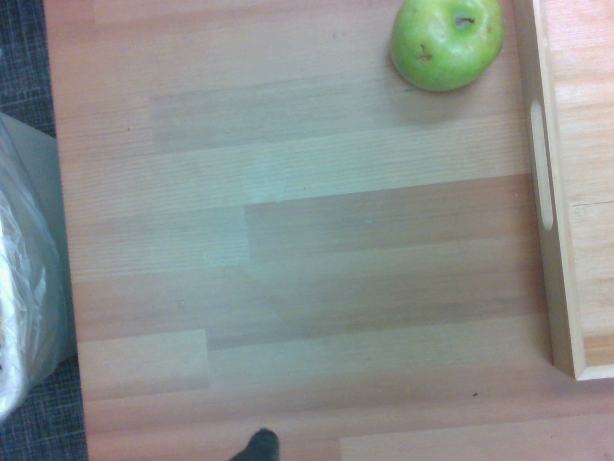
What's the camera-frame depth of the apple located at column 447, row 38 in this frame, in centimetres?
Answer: 40.6 cm
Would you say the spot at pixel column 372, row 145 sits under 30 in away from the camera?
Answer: Yep
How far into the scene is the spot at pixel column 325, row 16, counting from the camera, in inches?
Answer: 18.5 in
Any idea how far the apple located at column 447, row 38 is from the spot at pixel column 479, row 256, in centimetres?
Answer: 16.1 cm
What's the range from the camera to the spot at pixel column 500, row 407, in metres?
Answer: 0.454 m
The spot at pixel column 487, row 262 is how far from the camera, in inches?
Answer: 18.0 in
